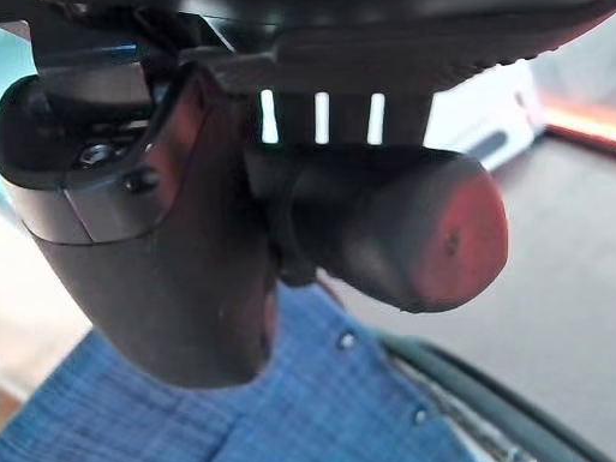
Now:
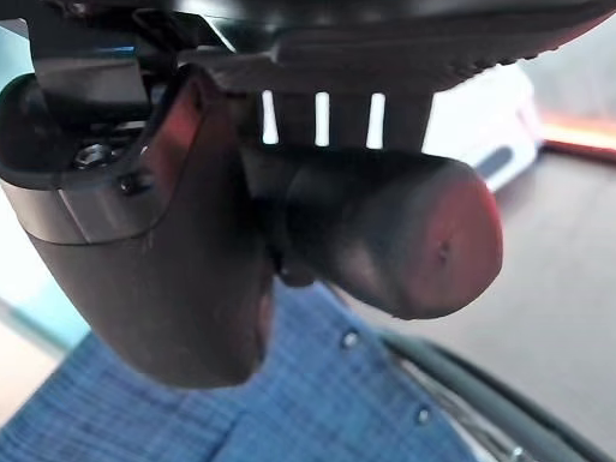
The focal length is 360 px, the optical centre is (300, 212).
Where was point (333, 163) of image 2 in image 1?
on the gripper
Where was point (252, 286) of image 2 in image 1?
on the gripper
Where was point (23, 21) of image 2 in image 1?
on the gripper
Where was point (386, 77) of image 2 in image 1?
on the gripper
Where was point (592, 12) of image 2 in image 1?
on the gripper
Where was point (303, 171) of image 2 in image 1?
on the gripper
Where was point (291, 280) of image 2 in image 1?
on the gripper
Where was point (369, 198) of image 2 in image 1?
on the gripper
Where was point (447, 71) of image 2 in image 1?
on the gripper
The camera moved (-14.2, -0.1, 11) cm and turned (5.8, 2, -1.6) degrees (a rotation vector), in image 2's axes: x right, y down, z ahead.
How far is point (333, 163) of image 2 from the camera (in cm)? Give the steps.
Match in image 1: it moves with the camera, so can't triangulate
Depth ≈ 8.3 cm
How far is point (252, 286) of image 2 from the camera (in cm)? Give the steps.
Match in image 1: it moves with the camera, so can't triangulate
Depth ≈ 8.2 cm
